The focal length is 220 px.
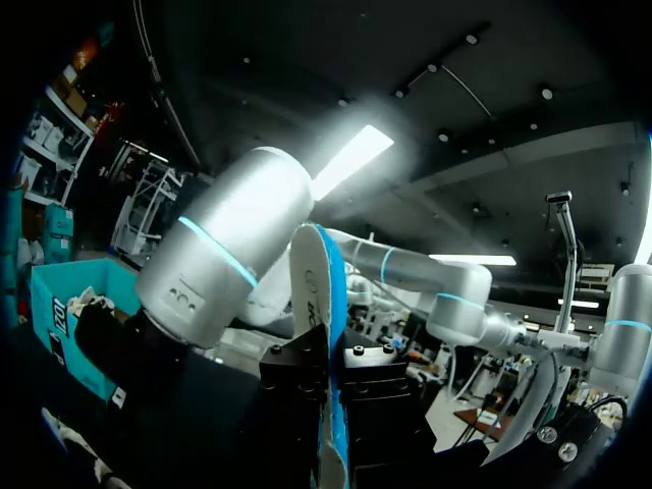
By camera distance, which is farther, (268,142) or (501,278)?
(501,278)

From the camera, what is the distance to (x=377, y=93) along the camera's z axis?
1672mm

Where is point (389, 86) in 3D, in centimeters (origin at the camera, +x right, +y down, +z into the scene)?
(53.8, -154.2, 153.5)

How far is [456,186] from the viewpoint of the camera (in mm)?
2382

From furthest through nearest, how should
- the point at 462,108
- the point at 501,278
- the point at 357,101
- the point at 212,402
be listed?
the point at 501,278 > the point at 357,101 > the point at 462,108 > the point at 212,402

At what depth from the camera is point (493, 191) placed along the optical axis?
81.54 inches

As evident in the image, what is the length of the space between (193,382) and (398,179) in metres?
3.052

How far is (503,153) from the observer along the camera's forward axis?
4.412 feet

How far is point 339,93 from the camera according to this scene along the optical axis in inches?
72.08

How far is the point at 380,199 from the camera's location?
339.9 cm

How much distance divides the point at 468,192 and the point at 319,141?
2.117 metres

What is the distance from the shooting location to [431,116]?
1.666 meters

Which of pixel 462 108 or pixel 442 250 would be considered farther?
pixel 442 250

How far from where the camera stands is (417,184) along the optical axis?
253.3cm

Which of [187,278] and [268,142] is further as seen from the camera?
[268,142]

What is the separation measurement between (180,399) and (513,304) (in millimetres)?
5868

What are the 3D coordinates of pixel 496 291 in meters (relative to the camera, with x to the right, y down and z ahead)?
(4.010, 1.013, 4.066)

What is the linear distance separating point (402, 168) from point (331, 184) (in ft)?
3.167

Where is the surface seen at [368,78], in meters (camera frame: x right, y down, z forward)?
(0.341, -1.628, 1.545)

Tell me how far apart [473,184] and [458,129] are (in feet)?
2.761

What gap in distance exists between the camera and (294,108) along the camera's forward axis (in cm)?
222.6

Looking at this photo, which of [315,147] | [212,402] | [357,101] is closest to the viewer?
[212,402]

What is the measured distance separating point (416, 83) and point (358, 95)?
638 millimetres
